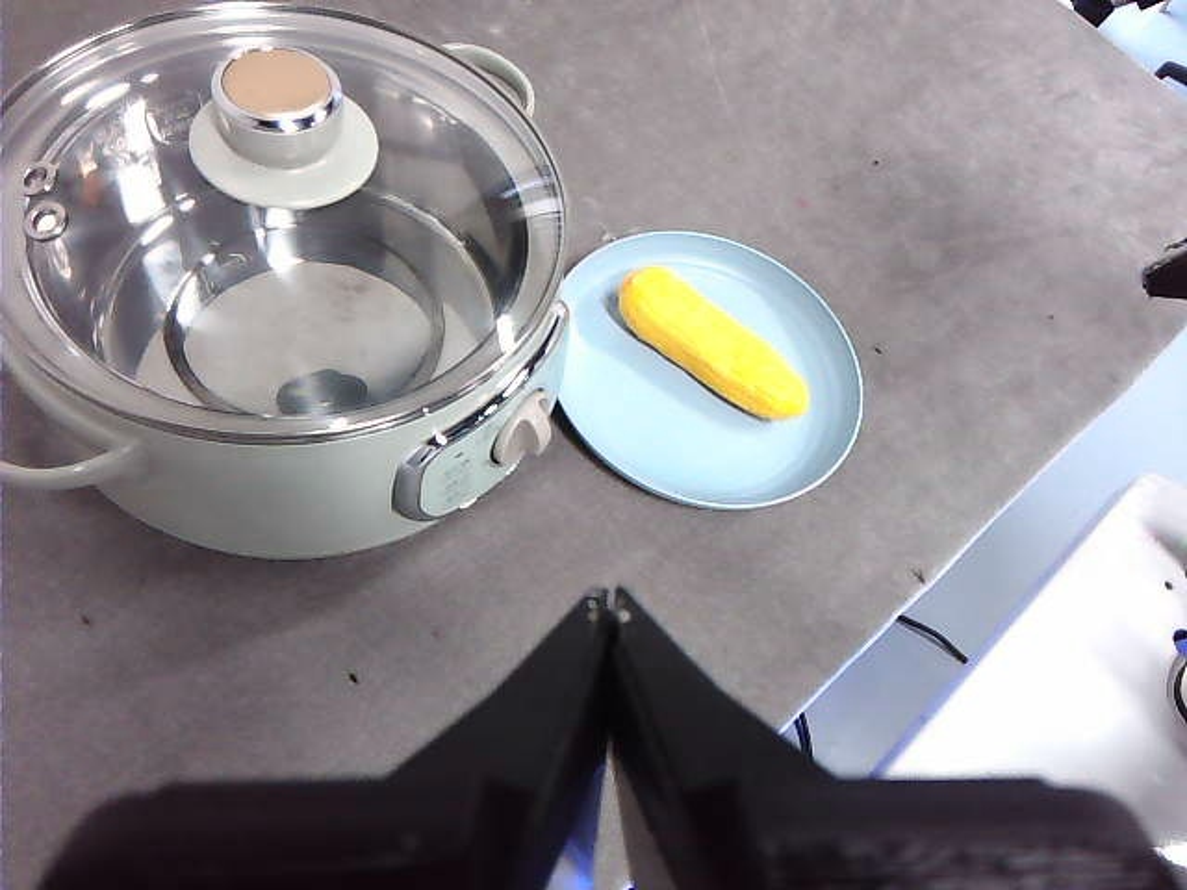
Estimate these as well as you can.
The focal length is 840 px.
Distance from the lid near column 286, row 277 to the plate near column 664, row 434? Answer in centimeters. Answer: 22.6cm
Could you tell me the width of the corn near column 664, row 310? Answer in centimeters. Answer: 4.4cm
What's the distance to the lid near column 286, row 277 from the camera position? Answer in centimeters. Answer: 44.9cm
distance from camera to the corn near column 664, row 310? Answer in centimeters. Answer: 50.7cm
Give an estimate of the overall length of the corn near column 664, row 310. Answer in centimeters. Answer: 13.4cm
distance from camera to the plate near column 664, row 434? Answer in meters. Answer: 0.497m
